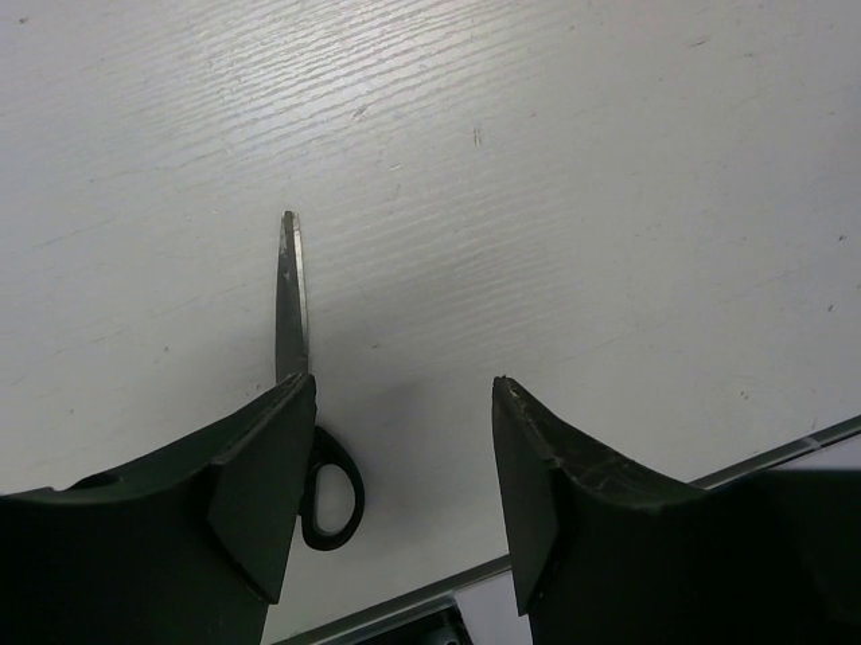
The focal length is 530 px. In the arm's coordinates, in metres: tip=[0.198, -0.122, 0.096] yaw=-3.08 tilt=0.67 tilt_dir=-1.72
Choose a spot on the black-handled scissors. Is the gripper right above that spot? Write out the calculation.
Black-handled scissors: pixel (291, 309)
Spot straight below the gripper: (377, 320)
Error right in the picture ≈ -0.037 m
Error up in the picture ≈ 0.006 m
Picture right, in the arm's axes = (cos(yaw), sin(yaw)) = (cos(-3.08), sin(-3.08)) = (-0.998, -0.062)
Picture up, in the arm's axes = (-sin(yaw), cos(yaw)) = (0.062, -0.998)
Move = error right * picture right + error up * picture up = -0.037 * (-0.998, -0.062) + 0.006 * (0.062, -0.998) = (0.037, -0.004) m
Goal = tip + move = (0.198, -0.122) + (0.037, -0.004) = (0.235, -0.126) m
Length of the move = sqrt(0.037^2 + (-0.004)^2) = 0.037 m
Lined up (within 0.02 m)? 0.037 >= 0.02, so no
